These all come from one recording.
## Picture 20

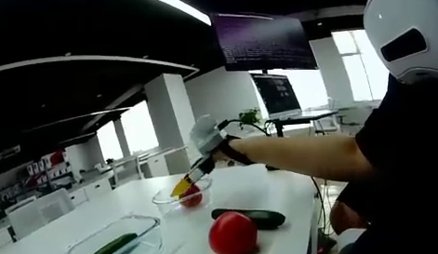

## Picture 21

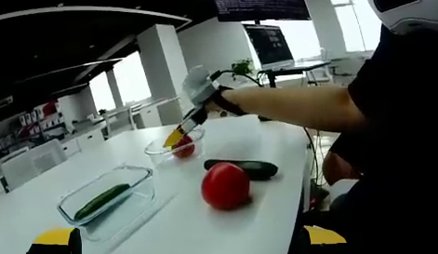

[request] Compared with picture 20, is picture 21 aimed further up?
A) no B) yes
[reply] A)
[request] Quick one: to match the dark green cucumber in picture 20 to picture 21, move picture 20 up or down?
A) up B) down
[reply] A)
